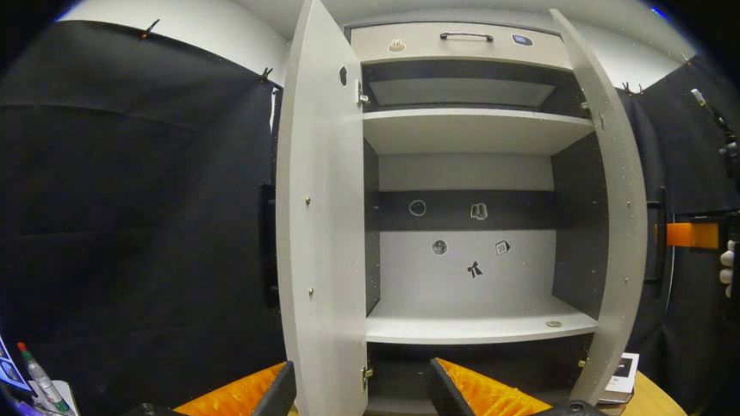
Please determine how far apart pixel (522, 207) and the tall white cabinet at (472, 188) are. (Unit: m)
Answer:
~0.147m
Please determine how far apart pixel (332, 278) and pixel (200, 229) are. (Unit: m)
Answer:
~0.683m
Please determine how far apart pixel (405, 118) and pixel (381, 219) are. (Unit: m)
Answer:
~0.319m
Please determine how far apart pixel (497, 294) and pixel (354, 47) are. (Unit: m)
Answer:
~0.751m
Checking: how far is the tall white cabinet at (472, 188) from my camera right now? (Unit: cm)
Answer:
~67.4cm
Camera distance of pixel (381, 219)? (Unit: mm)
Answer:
~709mm
